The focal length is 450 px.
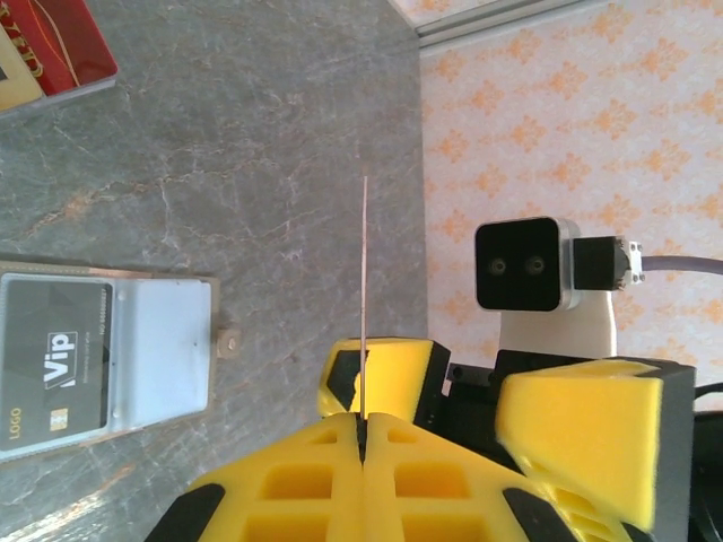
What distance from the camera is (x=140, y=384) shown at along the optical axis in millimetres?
282

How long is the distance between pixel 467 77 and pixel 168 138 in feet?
2.005

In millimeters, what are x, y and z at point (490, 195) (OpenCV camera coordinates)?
(228, -129, 749)

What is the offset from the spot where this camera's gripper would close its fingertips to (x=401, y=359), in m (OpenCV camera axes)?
(0.017, 0.001, 0.088)

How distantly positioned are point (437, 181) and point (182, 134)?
1.808ft

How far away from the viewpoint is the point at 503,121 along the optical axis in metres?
0.740

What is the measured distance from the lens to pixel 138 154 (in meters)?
0.295

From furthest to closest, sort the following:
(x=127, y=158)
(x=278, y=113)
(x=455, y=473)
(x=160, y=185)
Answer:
1. (x=278, y=113)
2. (x=160, y=185)
3. (x=127, y=158)
4. (x=455, y=473)

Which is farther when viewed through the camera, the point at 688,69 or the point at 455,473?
the point at 688,69

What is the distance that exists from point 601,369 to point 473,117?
72.2cm

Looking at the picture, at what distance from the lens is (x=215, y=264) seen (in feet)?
1.151

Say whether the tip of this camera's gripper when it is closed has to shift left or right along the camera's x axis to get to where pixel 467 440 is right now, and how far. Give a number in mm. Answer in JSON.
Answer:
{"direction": "right", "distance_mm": 47}

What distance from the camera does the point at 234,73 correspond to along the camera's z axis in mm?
372

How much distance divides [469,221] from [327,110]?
0.369 metres

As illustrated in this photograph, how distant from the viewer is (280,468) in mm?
70

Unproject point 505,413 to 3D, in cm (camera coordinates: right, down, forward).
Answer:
(3.5, 3.4, 10.5)

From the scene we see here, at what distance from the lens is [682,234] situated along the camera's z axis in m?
0.608

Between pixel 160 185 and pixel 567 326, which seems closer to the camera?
pixel 567 326

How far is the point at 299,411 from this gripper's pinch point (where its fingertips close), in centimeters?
36.6

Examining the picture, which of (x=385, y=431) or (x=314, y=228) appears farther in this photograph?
(x=314, y=228)

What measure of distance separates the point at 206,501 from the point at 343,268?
1.505 ft

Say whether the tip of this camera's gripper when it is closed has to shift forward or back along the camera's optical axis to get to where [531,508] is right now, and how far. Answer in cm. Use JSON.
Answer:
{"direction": "back", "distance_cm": 3.6}

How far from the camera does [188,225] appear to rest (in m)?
0.329

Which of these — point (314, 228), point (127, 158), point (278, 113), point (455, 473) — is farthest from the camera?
point (314, 228)

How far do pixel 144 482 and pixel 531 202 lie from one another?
649 millimetres

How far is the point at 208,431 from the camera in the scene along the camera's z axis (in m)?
0.340

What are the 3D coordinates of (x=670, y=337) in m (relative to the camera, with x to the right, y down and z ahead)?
(0.438, 0.090, 0.613)
